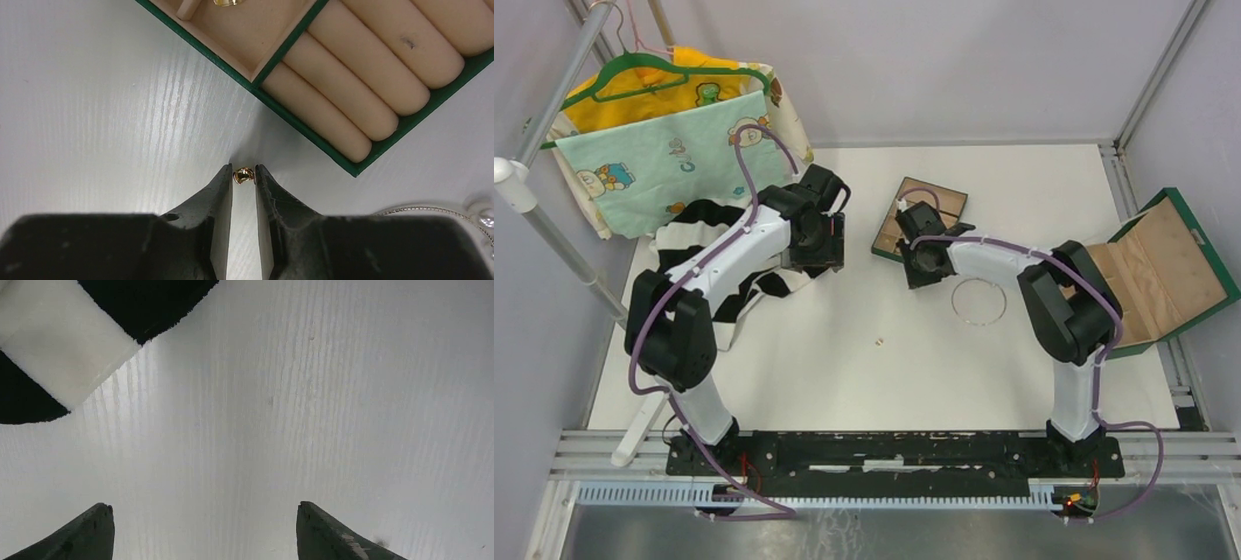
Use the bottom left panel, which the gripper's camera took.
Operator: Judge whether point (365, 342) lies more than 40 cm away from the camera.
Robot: no
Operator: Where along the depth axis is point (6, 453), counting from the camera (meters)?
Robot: It's roughly 0.239 m from the lens.
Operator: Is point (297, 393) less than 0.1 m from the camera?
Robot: no
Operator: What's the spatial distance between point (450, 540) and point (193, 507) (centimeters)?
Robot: Roughly 17.5 cm in a straight line.
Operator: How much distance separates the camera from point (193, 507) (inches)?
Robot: Somewhere near 10.5 in.
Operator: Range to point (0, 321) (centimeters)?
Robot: About 19.7 cm.
